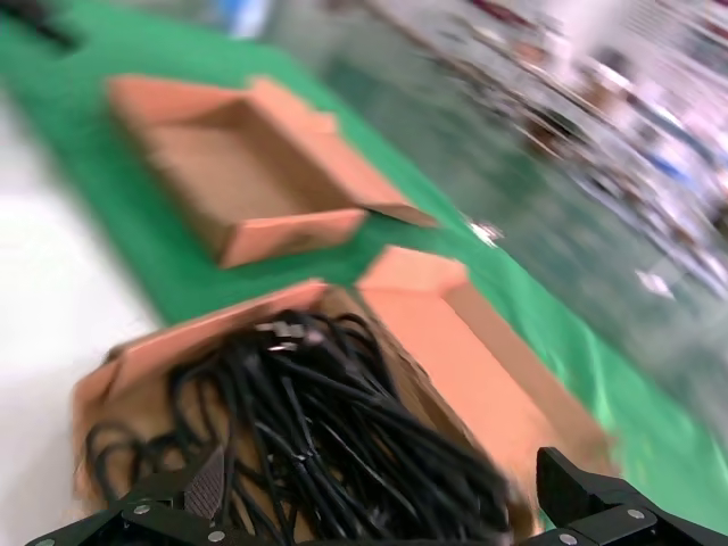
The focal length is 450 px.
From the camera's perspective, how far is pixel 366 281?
0.43 meters

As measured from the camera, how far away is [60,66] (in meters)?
0.51

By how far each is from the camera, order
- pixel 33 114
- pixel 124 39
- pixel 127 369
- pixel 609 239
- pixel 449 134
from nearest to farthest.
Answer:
pixel 127 369
pixel 33 114
pixel 124 39
pixel 609 239
pixel 449 134

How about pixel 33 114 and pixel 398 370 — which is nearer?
pixel 398 370

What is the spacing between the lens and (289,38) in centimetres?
371.1

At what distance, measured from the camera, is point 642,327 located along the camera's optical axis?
258.5 cm

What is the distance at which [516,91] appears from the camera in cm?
446.0

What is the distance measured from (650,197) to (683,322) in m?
1.48

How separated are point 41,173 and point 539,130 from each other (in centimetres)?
465.7

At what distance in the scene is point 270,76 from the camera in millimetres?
820

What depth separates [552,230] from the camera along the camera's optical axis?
3.10 metres

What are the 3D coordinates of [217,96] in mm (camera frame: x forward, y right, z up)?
(548, -183, 221)

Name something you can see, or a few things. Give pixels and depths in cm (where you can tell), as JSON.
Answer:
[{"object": "empty box", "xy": [250, 182], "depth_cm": 52.9}, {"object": "cords", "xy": [330, 431]}]

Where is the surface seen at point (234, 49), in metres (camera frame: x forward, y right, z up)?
(0.830, -0.246, 0.423)

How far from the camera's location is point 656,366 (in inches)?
91.03

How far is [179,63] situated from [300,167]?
30.8 centimetres

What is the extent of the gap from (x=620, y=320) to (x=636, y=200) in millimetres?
1953

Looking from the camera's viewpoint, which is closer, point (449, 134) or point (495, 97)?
point (449, 134)
